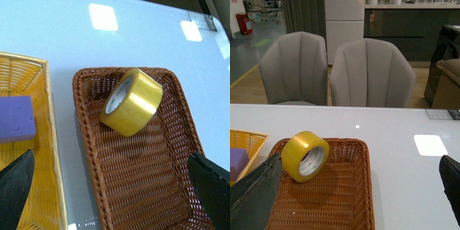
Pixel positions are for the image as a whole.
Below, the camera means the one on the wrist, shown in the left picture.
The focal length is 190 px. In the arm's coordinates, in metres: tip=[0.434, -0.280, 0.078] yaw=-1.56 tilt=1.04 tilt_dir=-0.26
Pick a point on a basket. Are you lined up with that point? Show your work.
Basket: pixel (144, 186)
Spot straight below the gripper: (32, 191)
Offset right in the image: about 0.210 m
Offset up in the image: about 0.018 m
Image right, in the arm's axes = (cos(yaw), sin(yaw)) = (cos(-1.56), sin(-1.56)) = (0.011, -1.000)
Image up, in the arm's axes = (-sin(yaw), cos(yaw)) = (1.000, 0.011)
Move = offset right * image right + offset up * image up = 0.210 * (0.011, -1.000) + 0.018 * (1.000, 0.011) = (0.020, -0.210) m
Target = tip + move = (0.434, -0.280) + (0.020, -0.210) = (0.454, -0.490) m
Length of the move = sqrt(0.020^2 + (-0.210)^2) = 0.211 m
Lined up (within 0.02 m)? 0.211 >= 0.02, so no
